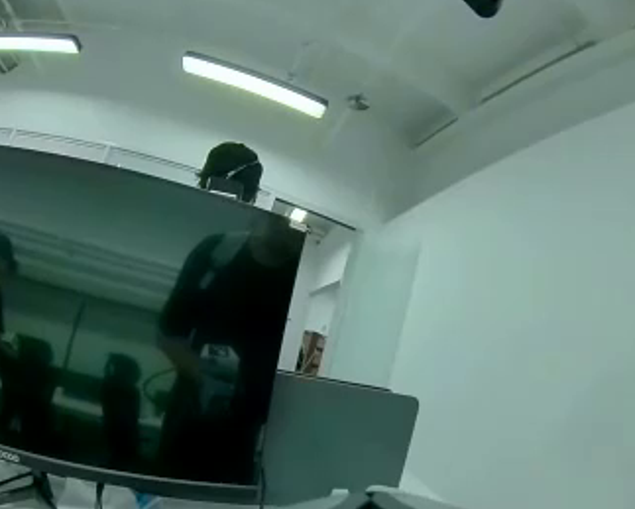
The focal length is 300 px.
(1) Tell me the distance from the viewpoint to the plain white wall at x=630, y=303.
Solution: Approx. 0.74 m
(2) How much distance separates the camera from the surface at x=423, y=293?
Solution: Approx. 2.07 m
(3) Of the surface at x=405, y=331 and the surface at x=301, y=181, which one is farther from the camera?
Solution: The surface at x=301, y=181
(4) Length of the straight line joining the plain white wall at x=630, y=303 and the surface at x=510, y=101?
Solution: Approx. 2.10 m
(5) Is the camera more than 2 m away from the surface at x=337, y=226? Return a boolean.
Solution: True
(6) So how far away from us is the surface at x=533, y=283 in this picture?
Solution: Approx. 1.22 m
(7) When you look at this photo, can you tell me which of the two, the surface at x=510, y=101 or the surface at x=366, y=211, is positioned farther away from the camera that took it?
Solution: The surface at x=366, y=211
